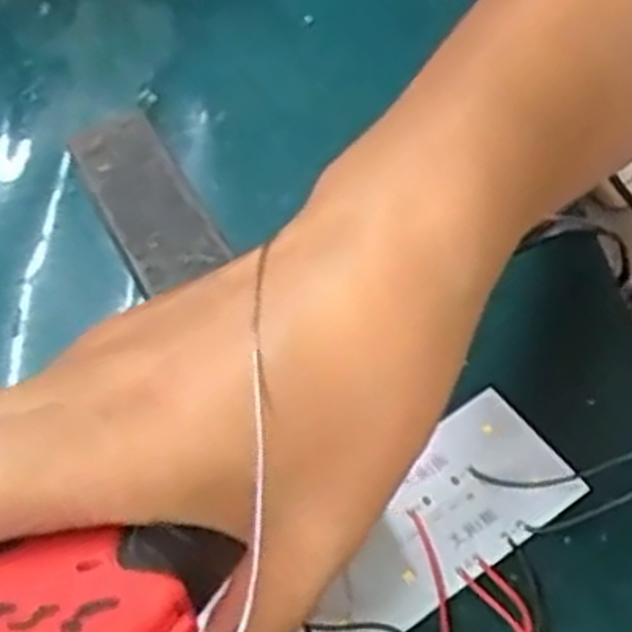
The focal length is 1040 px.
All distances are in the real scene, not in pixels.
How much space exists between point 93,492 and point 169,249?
6.32 inches

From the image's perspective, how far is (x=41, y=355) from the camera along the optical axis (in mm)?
360

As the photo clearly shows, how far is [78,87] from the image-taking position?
445 millimetres

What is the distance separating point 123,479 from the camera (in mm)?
206

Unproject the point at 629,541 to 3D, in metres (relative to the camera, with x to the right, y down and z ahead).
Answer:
(0.091, 0.065, 0.294)

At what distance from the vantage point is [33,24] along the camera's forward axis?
0.477 meters

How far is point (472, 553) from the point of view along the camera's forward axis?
0.983 ft

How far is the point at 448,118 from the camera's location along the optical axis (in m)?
0.263

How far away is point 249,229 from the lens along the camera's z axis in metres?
0.394

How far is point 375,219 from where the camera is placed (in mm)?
240

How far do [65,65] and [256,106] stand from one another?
0.090 meters

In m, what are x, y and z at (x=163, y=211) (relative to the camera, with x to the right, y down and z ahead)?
(-0.052, -0.037, 0.366)

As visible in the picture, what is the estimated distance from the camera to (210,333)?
0.738 ft

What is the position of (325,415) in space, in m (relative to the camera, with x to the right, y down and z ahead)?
(0.002, 0.020, 0.219)
